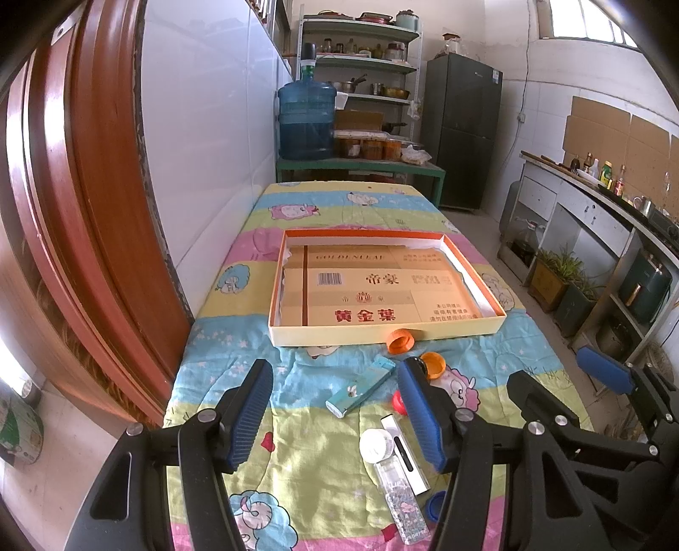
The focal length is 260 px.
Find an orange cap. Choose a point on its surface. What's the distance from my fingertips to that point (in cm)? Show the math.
Where the fingertips would meet: pixel (335, 364), depth ≈ 13.1 cm
Orange cap: pixel (399, 341), depth ≈ 28.5 cm
Ahead = object depth - fingertip depth = 28.5 - 13.1 = 15.4 cm
Right of the fingertips ≈ 7.2 cm
Down from the fingertips ≈ 1.6 cm
Total distance = sqrt(ahead^2 + right^2 + down^2) = sqrt(15.4^2 + 7.2^2 + 1.6^2) = 17.1 cm
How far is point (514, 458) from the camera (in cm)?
5.7
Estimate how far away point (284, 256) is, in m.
0.414
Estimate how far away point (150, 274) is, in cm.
21.5
